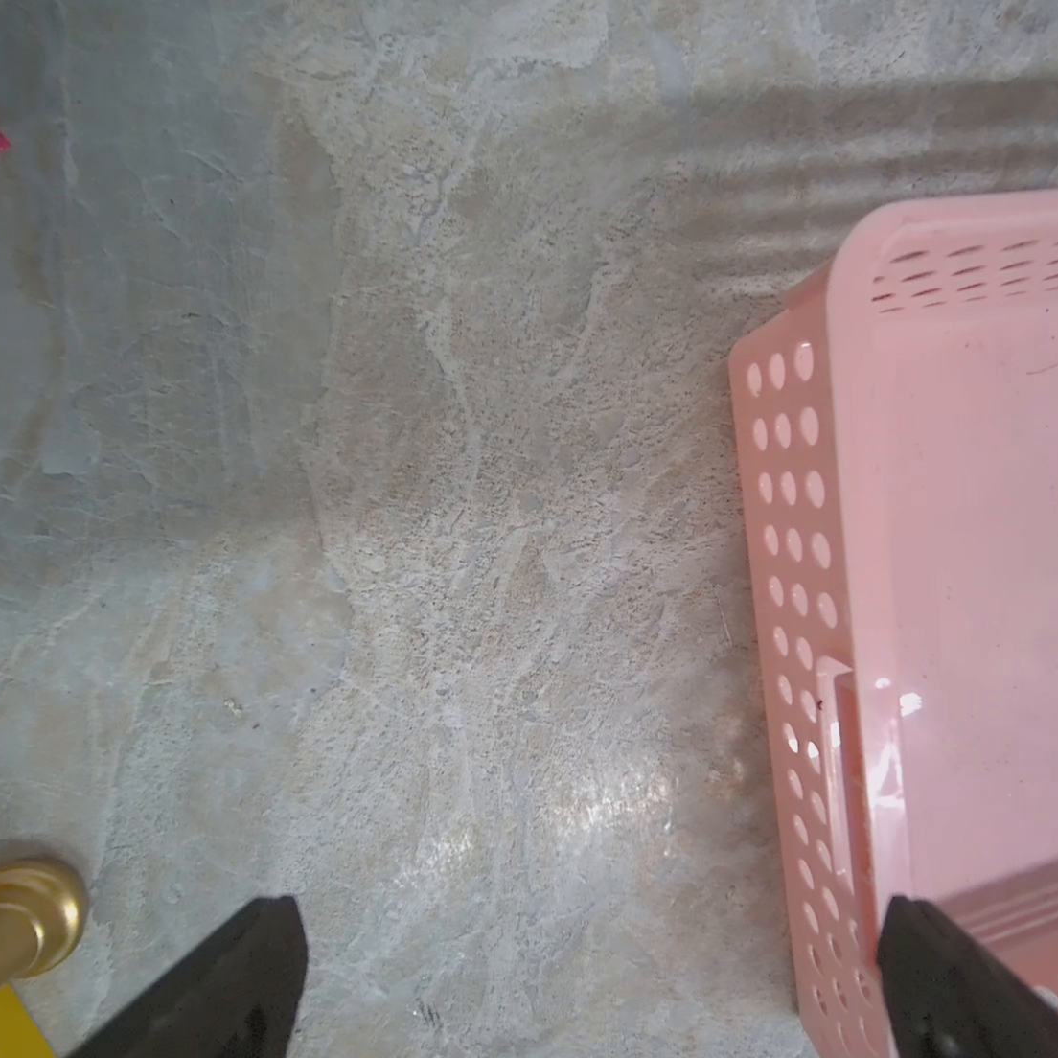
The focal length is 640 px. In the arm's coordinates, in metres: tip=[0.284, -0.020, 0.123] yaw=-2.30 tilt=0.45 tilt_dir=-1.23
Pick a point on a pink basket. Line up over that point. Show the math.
Pink basket: at (790, 550)
Spot straight below the gripper: (514, 696)
Error right in the picture ≈ 0.074 m
Error up in the picture ≈ 0.045 m
Picture right, in the arm's axes = (cos(yaw), sin(yaw)) = (cos(-2.30), sin(-2.30)) = (-0.666, -0.746)
Picture up, in the arm's axes = (-sin(yaw), cos(yaw)) = (0.746, -0.666)
Move = error right · picture right + error up · picture up = 0.074 · (-0.666, -0.746) + 0.045 · (0.746, -0.666) = (-0.016, -0.085) m
New position = tip + move = (0.284, -0.020) + (-0.016, -0.085) = (0.268, -0.105) m
Length of the move = √((-0.016)² + (-0.085)²) = 0.086 m
Lined up already (within 0.02 m)? 0.086 ≥ 0.02, so no
